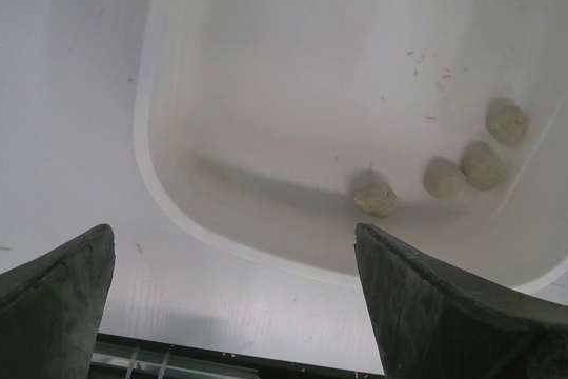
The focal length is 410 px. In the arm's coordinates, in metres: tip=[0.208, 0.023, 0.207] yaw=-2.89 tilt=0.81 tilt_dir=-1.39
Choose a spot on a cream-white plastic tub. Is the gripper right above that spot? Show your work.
Cream-white plastic tub: pixel (319, 57)
Where the gripper would land: (219, 191)
Offset right in the picture ≈ 0.084 m
Offset up in the picture ≈ 0.110 m
Picture right, in the arm's axes = (cos(yaw), sin(yaw)) = (cos(-2.89), sin(-2.89)) = (-0.969, -0.249)
Picture up, in the arm's axes = (-sin(yaw), cos(yaw)) = (0.249, -0.969)
Move = offset right · picture right + offset up · picture up = 0.084 · (-0.969, -0.249) + 0.110 · (0.249, -0.969) = (-0.054, -0.128) m
Target = tip + move = (0.208, 0.023) + (-0.054, -0.128) = (0.154, -0.105) m
Distance to move = √((-0.054)² + (-0.128)²) = 0.139 m
Lined up (within 0.02 m)? 0.139 ≥ 0.02, so no
